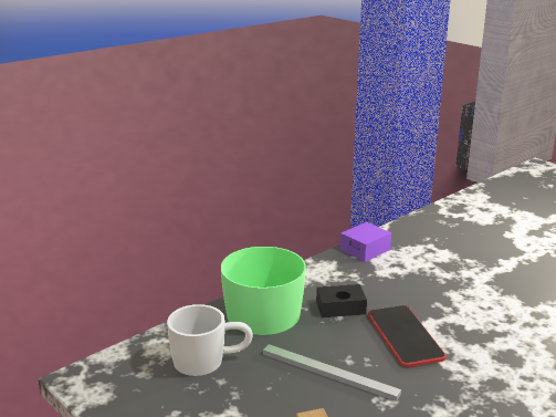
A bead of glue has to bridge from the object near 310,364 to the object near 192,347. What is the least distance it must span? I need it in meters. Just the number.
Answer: 0.03
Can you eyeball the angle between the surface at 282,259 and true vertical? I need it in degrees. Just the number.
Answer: 3
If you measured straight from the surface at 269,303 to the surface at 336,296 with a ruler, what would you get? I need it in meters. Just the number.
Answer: 0.14
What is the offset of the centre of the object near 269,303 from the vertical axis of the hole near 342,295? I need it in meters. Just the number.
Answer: 0.13
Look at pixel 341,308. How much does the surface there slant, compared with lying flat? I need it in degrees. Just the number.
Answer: 90
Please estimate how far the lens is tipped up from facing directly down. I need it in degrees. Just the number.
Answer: 65
